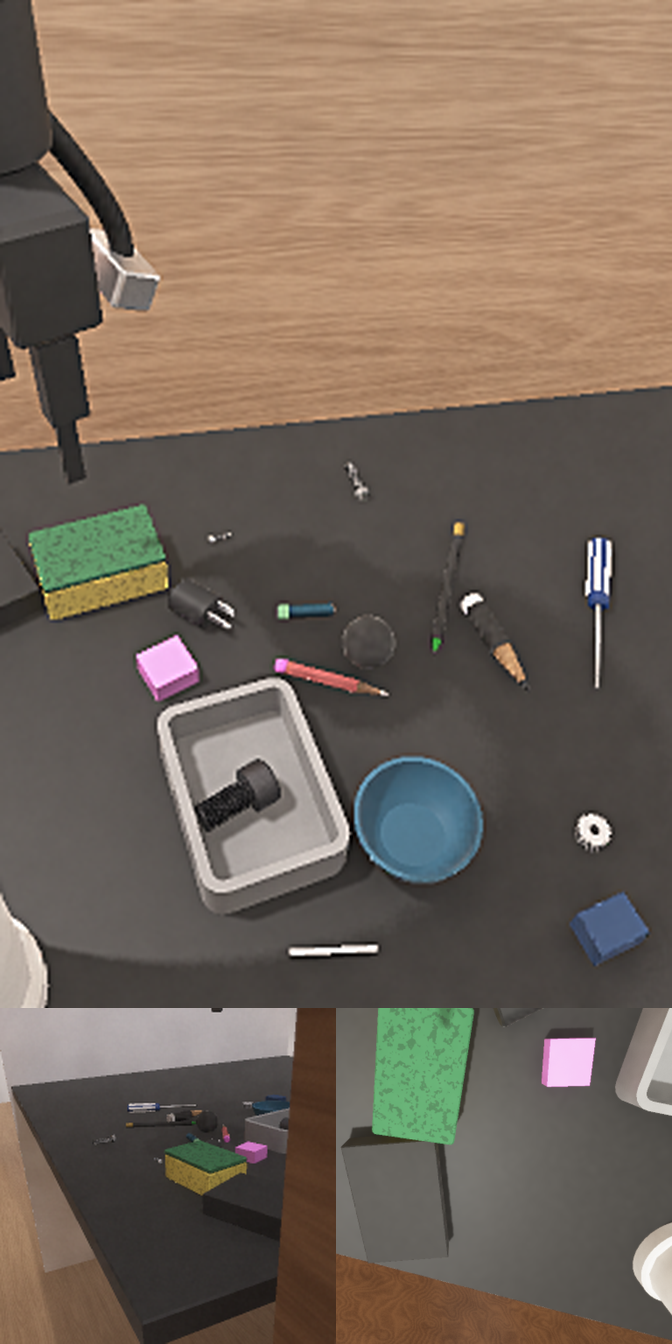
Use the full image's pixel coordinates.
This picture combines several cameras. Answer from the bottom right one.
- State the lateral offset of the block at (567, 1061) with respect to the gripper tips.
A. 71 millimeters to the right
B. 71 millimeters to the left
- A
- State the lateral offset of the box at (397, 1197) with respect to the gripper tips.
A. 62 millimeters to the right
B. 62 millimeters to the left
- B
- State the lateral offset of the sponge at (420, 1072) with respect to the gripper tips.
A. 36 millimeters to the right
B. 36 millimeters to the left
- B
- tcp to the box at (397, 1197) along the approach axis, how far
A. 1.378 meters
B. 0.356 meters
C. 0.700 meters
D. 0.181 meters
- D
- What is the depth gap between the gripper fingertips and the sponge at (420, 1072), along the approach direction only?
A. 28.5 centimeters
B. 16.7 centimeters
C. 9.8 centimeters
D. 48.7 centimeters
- B
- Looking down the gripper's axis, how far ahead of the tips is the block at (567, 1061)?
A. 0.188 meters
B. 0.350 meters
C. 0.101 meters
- A
